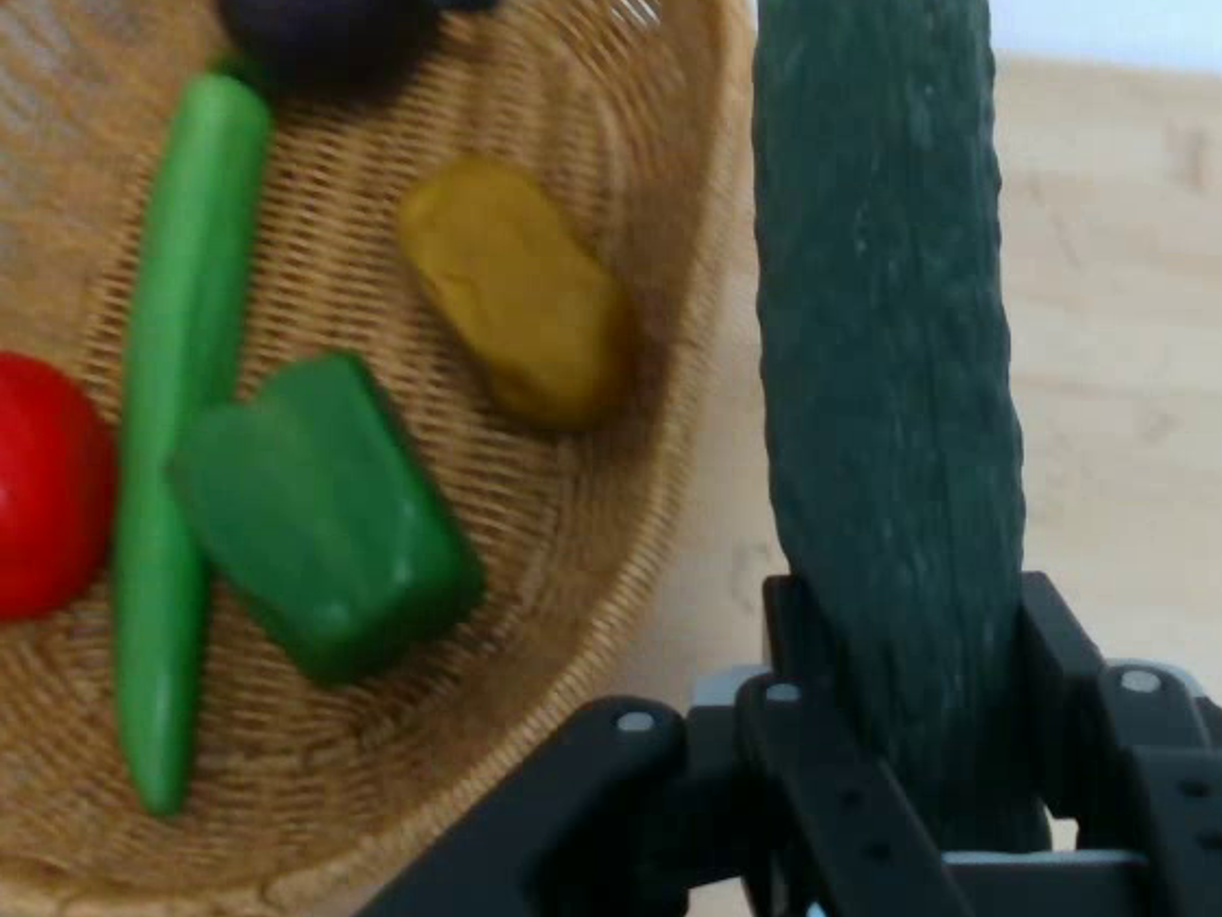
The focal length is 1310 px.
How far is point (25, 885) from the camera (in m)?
0.33
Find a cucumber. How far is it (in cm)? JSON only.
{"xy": [881, 373], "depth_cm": 17.5}
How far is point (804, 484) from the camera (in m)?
0.18
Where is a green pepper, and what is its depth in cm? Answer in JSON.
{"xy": [330, 515], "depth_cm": 34.6}
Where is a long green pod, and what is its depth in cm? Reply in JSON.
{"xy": [188, 373], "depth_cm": 40.3}
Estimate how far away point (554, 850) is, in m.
0.12
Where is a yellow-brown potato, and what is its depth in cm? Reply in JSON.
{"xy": [526, 295], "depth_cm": 36.7}
